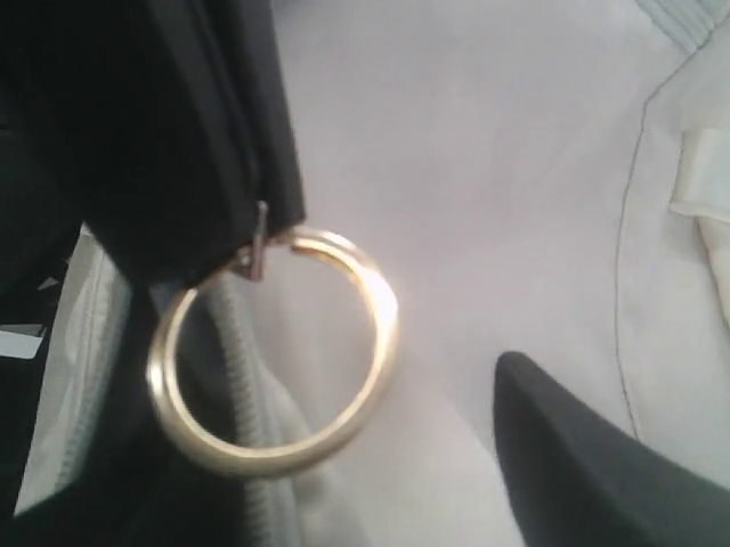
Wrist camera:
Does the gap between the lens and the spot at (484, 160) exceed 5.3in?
yes

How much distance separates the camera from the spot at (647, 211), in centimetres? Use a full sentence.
The depth of the spot at (647, 211) is 25.7cm.

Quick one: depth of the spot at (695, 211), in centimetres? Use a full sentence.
The estimated depth of the spot at (695, 211) from the camera is 24.5cm.

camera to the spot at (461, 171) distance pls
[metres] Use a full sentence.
Measured from the camera, the spot at (461, 171) is 0.247m away.

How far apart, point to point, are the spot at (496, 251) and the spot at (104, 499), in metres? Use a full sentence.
Taking depth into account, the spot at (496, 251) and the spot at (104, 499) are 0.196m apart.

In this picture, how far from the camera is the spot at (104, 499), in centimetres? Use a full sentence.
From where the picture was taken, the spot at (104, 499) is about 7.0cm away.

